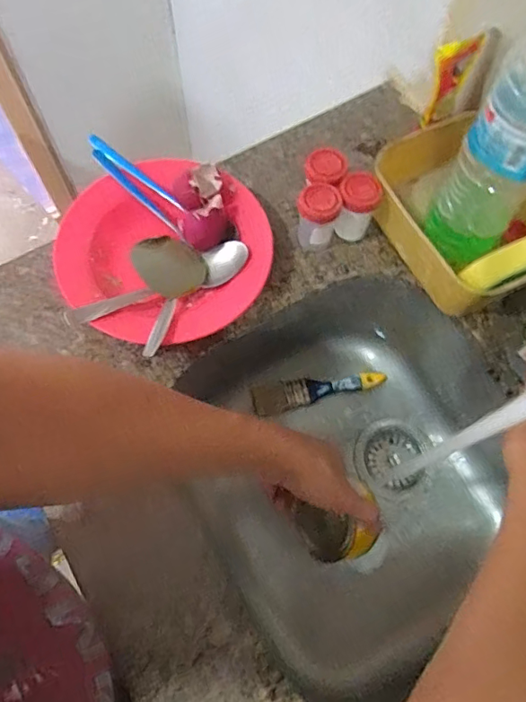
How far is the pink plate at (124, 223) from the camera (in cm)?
53.4
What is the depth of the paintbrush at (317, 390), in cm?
72.1
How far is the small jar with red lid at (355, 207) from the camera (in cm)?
54.7
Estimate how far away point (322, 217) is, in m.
0.518
